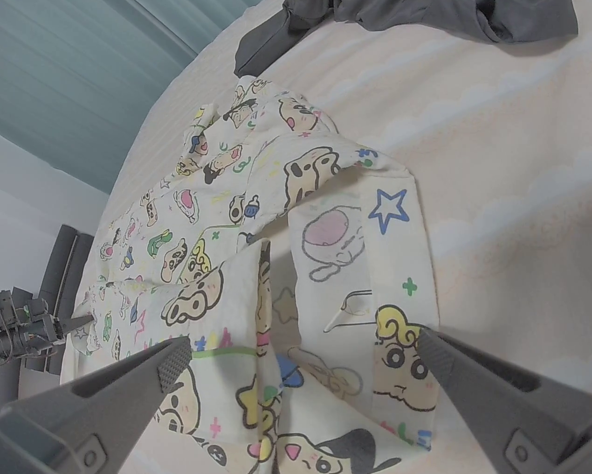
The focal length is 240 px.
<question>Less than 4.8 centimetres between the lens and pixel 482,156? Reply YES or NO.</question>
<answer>NO.</answer>
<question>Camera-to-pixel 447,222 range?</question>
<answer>10.8 centimetres.</answer>
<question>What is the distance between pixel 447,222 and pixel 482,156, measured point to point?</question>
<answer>4.3 centimetres.</answer>
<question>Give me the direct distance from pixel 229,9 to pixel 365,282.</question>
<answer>153.7 centimetres.</answer>
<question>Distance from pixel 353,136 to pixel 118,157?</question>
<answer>238.3 centimetres.</answer>
